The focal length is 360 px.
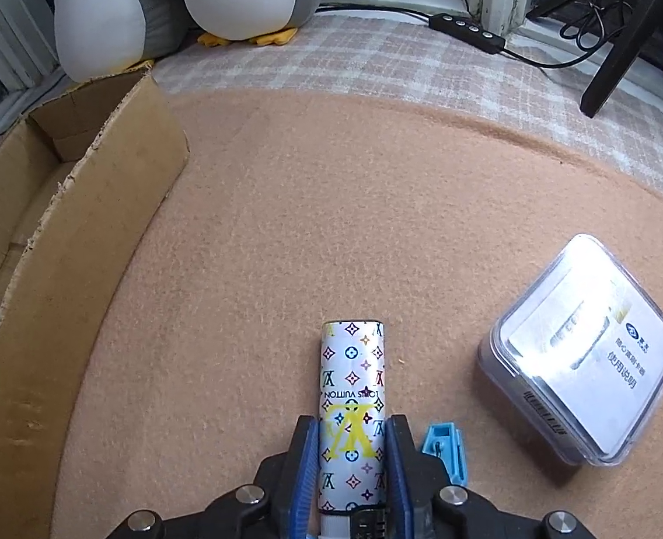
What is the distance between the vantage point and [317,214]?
0.547 feet

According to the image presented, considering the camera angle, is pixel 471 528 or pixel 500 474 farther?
pixel 500 474

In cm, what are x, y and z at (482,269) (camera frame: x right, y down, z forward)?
(6.4, -0.2, 14.4)

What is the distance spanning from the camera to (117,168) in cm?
14.0

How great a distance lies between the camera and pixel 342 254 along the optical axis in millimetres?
155

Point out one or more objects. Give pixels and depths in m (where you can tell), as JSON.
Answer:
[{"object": "clear plastic case lid", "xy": [580, 345]}, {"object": "tabletop", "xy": [291, 255], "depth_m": 0.158}]

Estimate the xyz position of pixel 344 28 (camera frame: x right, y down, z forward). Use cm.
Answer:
(0.8, -22.2, 27.5)

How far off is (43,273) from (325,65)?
22.7 cm

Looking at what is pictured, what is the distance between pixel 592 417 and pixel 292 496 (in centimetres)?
9.8

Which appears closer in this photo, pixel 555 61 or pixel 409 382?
pixel 409 382

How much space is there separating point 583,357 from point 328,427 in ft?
0.296

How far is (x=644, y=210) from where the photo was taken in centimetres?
15.0

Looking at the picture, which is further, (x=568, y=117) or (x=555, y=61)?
(x=555, y=61)

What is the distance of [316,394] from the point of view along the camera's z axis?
0.419ft

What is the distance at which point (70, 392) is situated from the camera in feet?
0.428

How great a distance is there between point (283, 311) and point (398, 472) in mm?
83

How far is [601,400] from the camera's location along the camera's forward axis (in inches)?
3.53

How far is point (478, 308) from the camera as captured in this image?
0.136 metres
